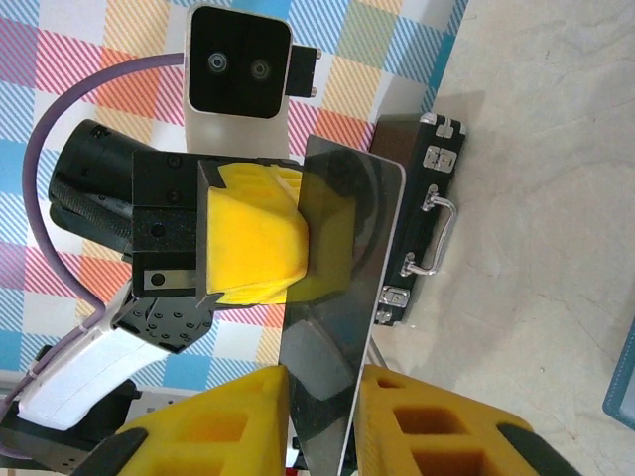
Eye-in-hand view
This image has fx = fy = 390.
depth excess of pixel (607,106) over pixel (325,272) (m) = 0.217
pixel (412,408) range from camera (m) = 0.071
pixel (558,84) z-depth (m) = 0.372
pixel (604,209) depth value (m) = 0.301
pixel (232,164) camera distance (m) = 0.157
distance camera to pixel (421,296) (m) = 0.539
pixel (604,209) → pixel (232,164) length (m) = 0.298
